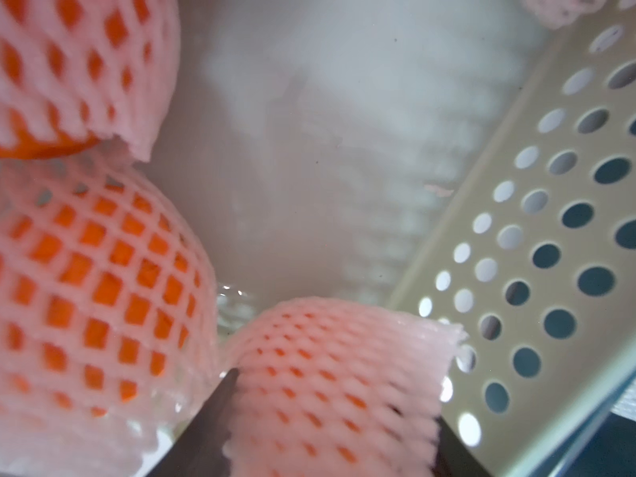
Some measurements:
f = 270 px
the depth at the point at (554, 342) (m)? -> 0.076 m.
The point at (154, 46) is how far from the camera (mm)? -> 66 mm.
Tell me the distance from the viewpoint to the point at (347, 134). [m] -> 0.113 m.
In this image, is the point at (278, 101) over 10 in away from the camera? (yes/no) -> No.
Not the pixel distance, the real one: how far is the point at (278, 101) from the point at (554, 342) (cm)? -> 11.8 cm.
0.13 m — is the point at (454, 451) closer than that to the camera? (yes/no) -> Yes.
